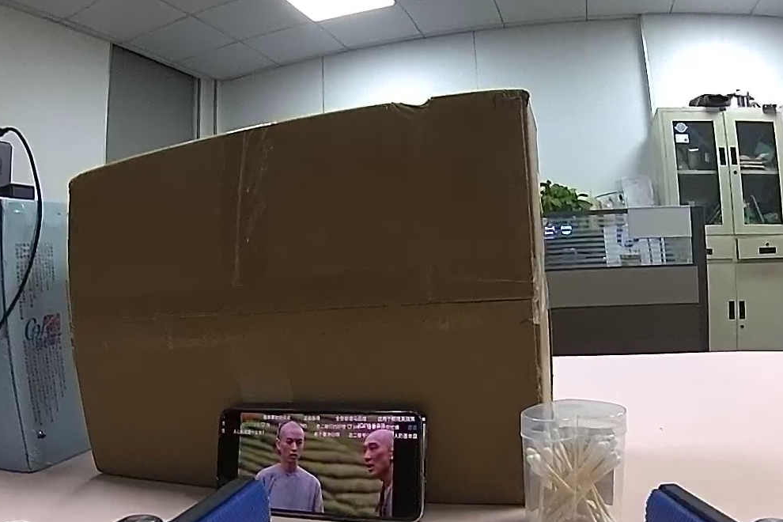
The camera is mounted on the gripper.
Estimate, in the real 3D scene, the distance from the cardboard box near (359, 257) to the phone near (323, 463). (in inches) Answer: Estimated: 6.0 inches.
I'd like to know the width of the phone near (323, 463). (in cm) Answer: About 8.2 centimeters, judging by the image.
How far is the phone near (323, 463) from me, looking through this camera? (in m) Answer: The phone near (323, 463) sits about 0.419 meters away.
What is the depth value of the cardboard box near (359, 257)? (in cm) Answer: Looks like 42.4 centimeters.
